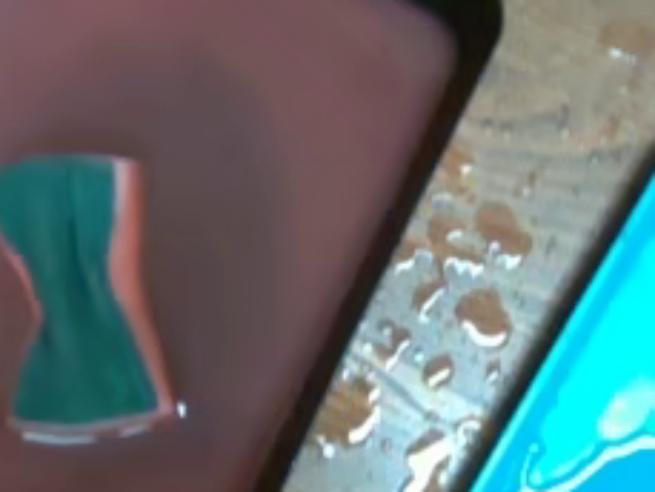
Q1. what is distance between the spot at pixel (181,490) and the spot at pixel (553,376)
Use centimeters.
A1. roughly 14.1 cm

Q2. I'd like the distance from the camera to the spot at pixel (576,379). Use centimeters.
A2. roughly 34.3 cm

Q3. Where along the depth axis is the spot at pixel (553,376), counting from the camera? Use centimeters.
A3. roughly 34.1 cm

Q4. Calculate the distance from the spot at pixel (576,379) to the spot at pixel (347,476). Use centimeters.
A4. roughly 9.3 cm

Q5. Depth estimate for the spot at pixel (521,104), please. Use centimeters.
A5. roughly 36.5 cm

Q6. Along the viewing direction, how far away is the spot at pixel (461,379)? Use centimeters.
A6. roughly 34.3 cm

